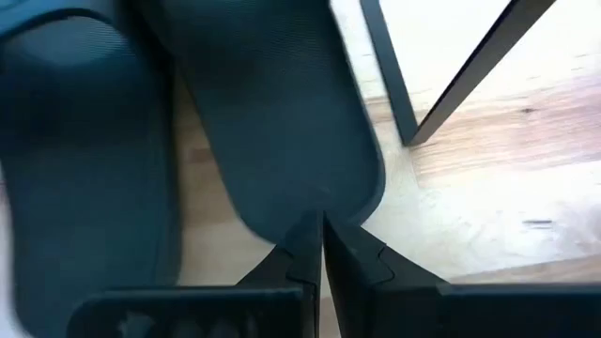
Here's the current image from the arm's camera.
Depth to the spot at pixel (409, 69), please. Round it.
roughly 18 cm
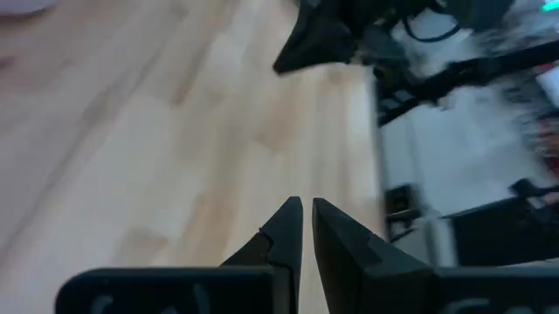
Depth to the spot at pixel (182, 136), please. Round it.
roughly 28 cm
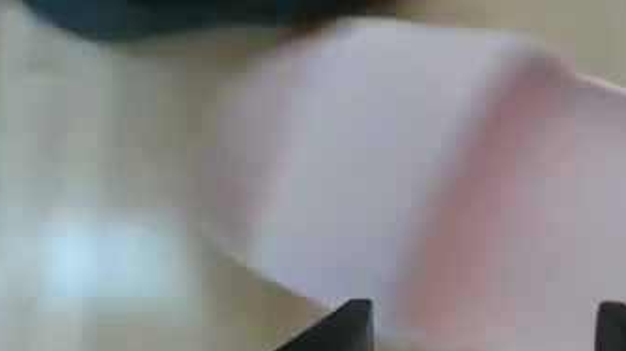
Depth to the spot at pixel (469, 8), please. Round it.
roughly 23 cm
